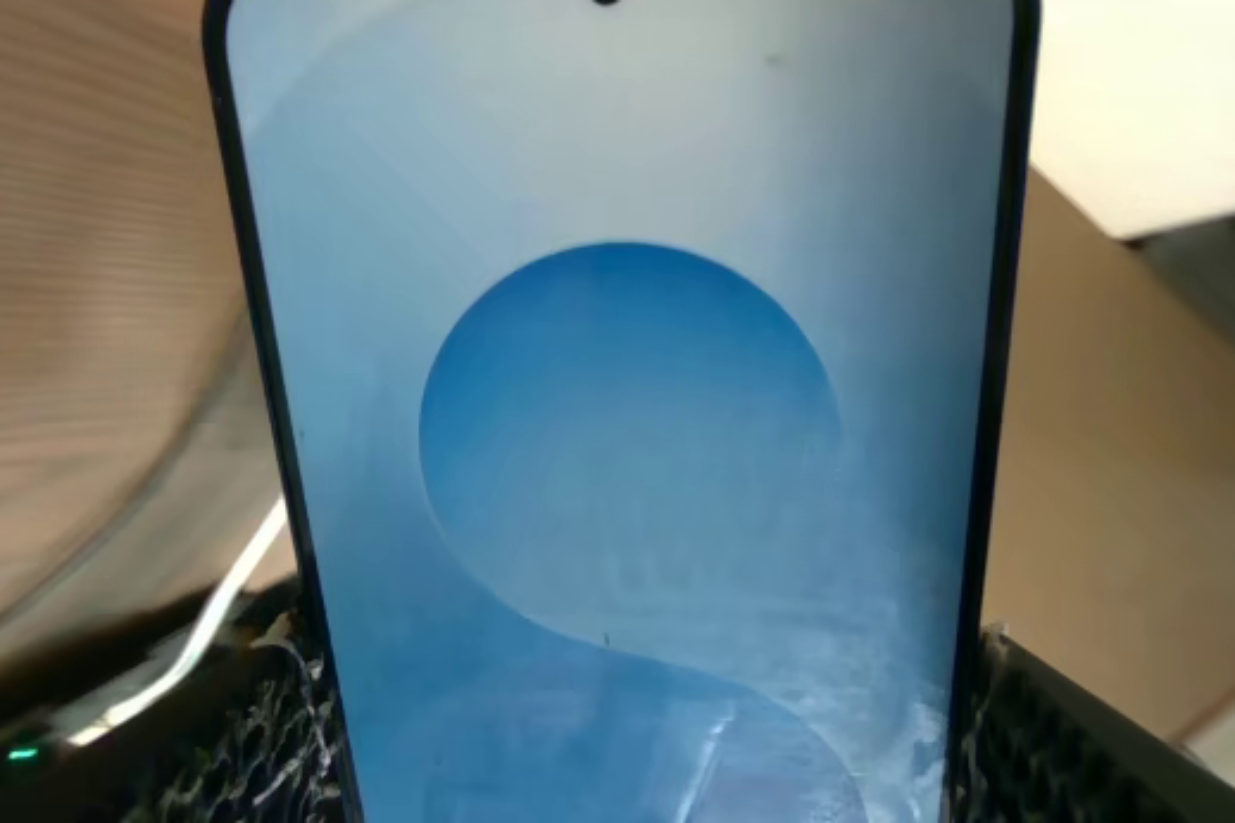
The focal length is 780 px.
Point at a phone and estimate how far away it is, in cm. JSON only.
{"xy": [629, 191], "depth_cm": 7.3}
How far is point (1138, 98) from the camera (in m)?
0.572
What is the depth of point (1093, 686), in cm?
81.1
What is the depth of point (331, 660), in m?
0.090
